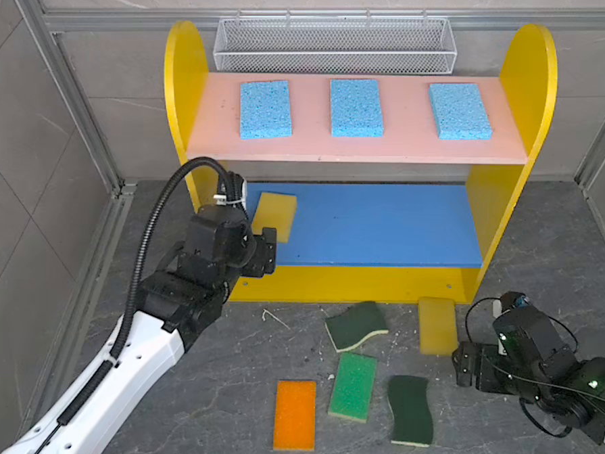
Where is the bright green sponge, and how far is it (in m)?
(352, 394), 0.871 m
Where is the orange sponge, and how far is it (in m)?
(295, 404), 0.865 m
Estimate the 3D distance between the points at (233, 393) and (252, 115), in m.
0.502
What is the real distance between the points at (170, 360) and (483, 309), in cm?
69.0
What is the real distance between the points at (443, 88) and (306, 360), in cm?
54.6
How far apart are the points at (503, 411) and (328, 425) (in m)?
0.312
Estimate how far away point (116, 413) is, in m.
0.457
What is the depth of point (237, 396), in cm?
89.3
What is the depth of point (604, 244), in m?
1.171
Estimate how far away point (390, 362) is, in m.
0.926
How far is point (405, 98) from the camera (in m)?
0.777
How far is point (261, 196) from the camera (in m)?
0.965
